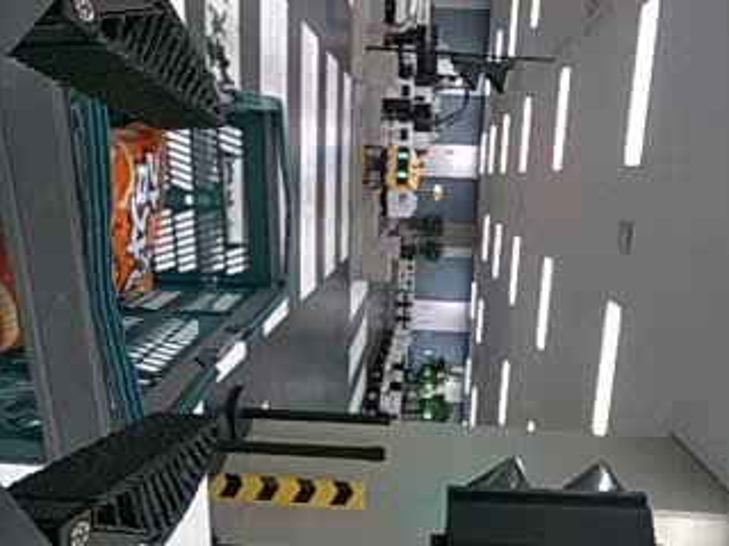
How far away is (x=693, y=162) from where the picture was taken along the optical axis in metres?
2.913

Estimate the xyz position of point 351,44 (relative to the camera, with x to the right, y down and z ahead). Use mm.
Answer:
(-140, -2727, 5876)

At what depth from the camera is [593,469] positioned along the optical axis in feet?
6.206

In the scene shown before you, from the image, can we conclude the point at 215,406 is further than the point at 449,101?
No

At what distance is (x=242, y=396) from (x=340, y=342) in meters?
3.344

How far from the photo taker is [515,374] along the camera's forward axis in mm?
7943

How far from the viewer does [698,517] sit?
2.230 meters

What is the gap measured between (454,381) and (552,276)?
5.100 meters

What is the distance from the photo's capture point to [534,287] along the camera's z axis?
7123mm

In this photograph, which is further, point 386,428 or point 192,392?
point 386,428

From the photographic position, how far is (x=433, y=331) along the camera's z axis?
10.732 metres

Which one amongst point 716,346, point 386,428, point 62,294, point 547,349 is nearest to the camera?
point 62,294

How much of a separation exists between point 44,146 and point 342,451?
2.405 m

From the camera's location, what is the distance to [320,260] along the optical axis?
484.9 cm

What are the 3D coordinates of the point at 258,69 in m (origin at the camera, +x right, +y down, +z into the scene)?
(-0.615, -1.199, 2.948)

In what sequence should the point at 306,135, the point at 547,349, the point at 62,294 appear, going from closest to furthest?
the point at 62,294 < the point at 306,135 < the point at 547,349

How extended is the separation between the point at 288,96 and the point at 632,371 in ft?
10.804

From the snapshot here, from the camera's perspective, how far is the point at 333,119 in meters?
5.148

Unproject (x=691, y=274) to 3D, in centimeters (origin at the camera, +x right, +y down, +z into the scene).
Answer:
(201.7, 0.7, 287.0)

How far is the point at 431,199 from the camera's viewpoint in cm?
1087.6

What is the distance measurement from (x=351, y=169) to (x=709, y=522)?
5.123 m

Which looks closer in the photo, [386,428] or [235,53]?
[235,53]

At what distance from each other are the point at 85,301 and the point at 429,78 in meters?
9.921
